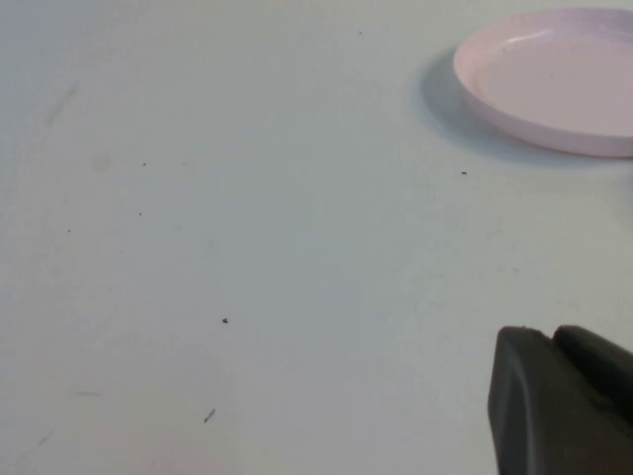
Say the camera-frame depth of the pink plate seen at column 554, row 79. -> I'd say 429 mm.
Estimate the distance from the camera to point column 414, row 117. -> Approximately 414 mm.
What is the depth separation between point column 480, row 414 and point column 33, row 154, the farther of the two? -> Roughly 171 mm farther from the camera.
